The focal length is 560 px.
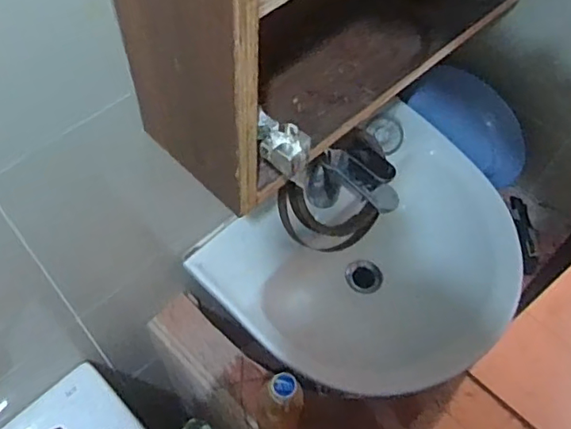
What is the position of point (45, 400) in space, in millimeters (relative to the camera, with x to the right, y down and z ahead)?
(-329, 255, 764)

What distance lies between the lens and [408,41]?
0.608 m

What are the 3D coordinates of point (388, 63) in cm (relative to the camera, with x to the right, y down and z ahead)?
(11.0, -16.0, 59.2)

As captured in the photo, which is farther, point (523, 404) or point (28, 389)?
point (523, 404)

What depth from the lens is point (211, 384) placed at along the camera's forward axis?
2.672ft

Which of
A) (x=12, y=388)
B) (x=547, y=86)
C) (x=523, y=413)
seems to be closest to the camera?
(x=12, y=388)

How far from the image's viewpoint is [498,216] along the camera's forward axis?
0.902m

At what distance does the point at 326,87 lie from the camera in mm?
571

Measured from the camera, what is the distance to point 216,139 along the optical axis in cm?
44.2

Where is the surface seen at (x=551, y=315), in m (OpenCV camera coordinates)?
(0.821, 0.311, 1.725)

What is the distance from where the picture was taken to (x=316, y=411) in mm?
783

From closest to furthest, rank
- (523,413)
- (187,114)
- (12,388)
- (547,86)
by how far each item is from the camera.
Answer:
1. (187,114)
2. (12,388)
3. (547,86)
4. (523,413)

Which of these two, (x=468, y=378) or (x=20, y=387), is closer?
(x=20, y=387)

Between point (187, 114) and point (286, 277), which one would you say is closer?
point (187, 114)

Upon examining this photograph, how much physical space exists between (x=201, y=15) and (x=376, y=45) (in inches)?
12.18

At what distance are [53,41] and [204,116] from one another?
8.15 inches

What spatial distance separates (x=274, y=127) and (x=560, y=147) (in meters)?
0.686

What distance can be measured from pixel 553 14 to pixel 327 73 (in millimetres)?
448

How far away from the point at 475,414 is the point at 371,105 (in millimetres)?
1217

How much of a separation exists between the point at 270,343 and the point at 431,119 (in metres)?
0.462

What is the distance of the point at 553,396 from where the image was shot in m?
1.484

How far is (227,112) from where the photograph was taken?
0.398 m

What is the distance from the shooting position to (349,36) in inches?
24.30
